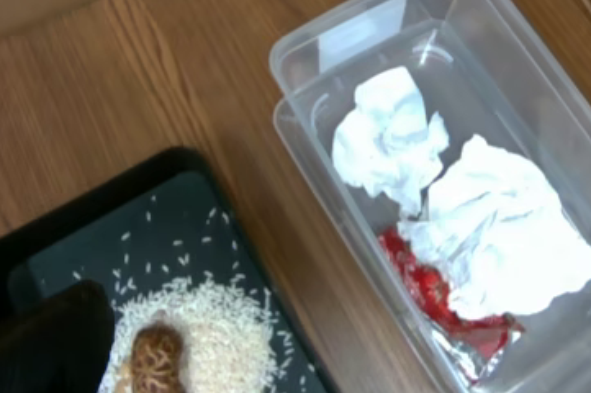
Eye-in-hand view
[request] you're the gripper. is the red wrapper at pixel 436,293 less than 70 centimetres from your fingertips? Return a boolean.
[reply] true
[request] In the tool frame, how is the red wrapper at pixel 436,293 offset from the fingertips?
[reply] right: 5.0 centimetres, down: 22.3 centimetres, forward: 23.7 centimetres
